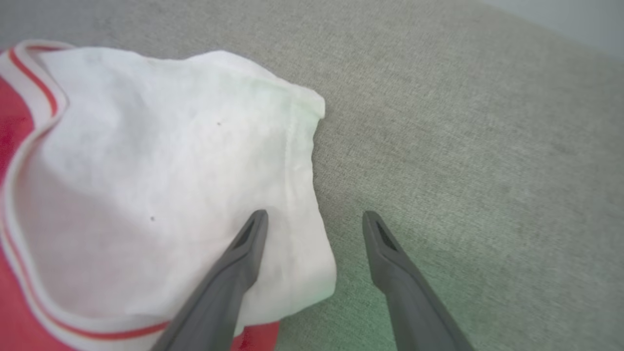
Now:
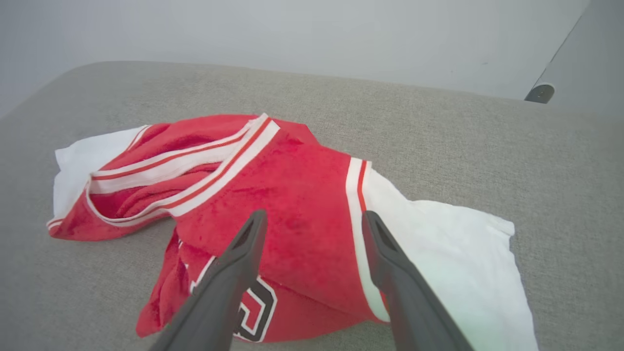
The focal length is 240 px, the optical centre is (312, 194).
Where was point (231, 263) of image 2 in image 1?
on the gripper
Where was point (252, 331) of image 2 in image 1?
out of view
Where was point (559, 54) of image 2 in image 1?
out of view
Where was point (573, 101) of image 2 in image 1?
out of view
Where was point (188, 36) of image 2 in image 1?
out of view
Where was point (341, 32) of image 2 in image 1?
out of view
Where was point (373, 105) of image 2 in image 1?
[573, 92]
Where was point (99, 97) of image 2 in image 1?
out of view
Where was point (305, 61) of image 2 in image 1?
out of view
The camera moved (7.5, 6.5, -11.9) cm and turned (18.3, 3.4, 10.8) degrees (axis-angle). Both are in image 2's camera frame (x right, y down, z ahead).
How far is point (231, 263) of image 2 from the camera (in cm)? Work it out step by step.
Same point in image 1: it moves with the camera, so can't triangulate
Depth by eye ≈ 7.8 cm
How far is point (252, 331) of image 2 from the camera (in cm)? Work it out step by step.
Same point in image 1: out of view, so can't triangulate
Depth by eye ≈ 15.1 cm
